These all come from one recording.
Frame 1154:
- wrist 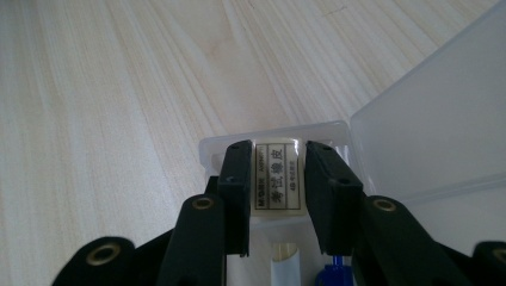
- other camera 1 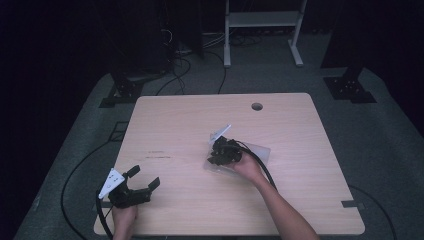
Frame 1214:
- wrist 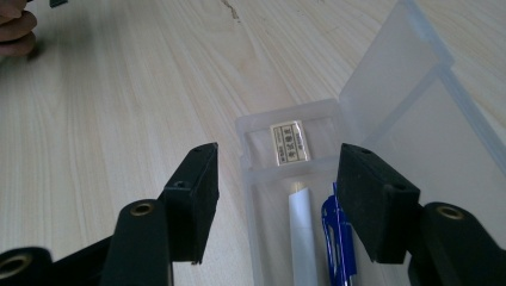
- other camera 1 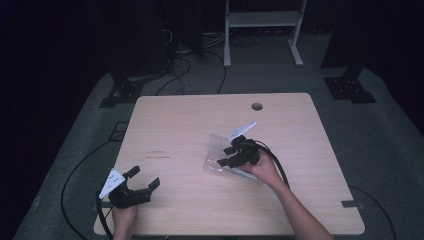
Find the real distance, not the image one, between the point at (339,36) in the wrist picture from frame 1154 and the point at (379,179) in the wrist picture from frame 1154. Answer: Around 4 inches.
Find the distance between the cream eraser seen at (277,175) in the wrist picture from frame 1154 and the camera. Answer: Around 4 inches.
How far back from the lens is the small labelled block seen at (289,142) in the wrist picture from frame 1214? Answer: Around 7 inches.
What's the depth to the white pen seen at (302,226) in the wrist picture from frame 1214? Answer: Around 6 inches.
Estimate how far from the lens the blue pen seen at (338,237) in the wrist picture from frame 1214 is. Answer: Around 6 inches.
